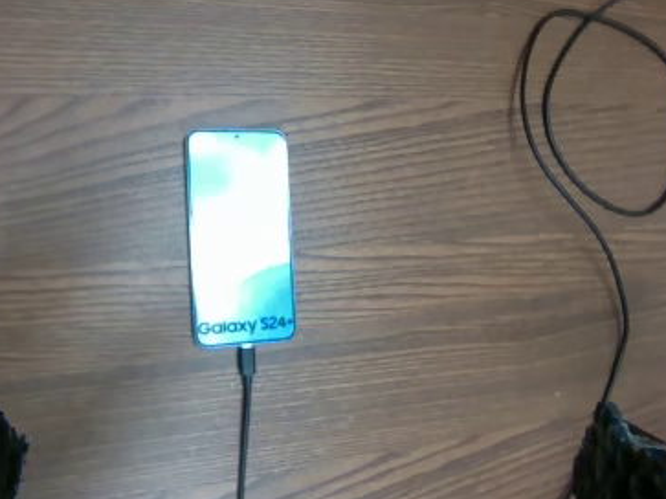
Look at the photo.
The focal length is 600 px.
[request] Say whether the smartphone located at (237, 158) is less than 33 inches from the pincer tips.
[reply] yes
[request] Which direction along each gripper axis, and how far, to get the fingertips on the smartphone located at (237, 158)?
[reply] left: 2.0 inches, down: 2.9 inches, forward: 14.0 inches
